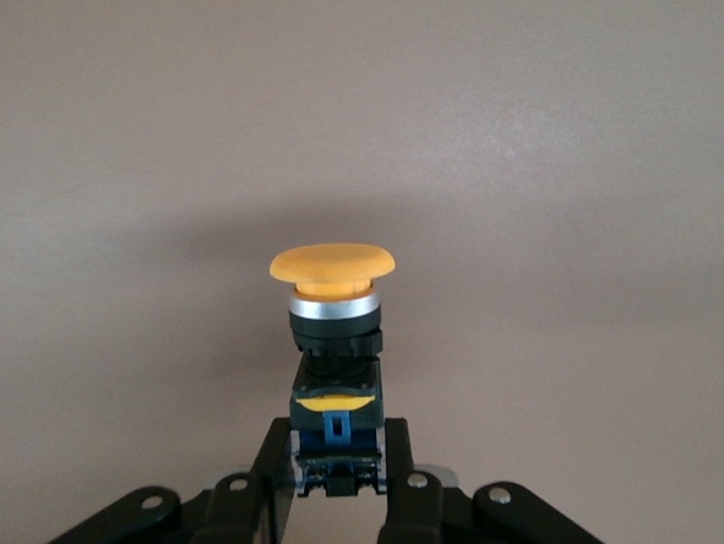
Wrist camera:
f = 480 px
Point (662, 534) — depth? Answer: I'd estimate 325 mm.
Tell me the distance from the camera to point (675, 271). Answer: About 292 mm.
Is point (491, 105) further away from the camera than point (414, 496)? Answer: yes
Guess how far point (54, 147) is from the lens. Answer: The depth is 303 mm.
Is it point (235, 120) or point (256, 527) that's closer to the camera? Answer: Point (256, 527) is in front.
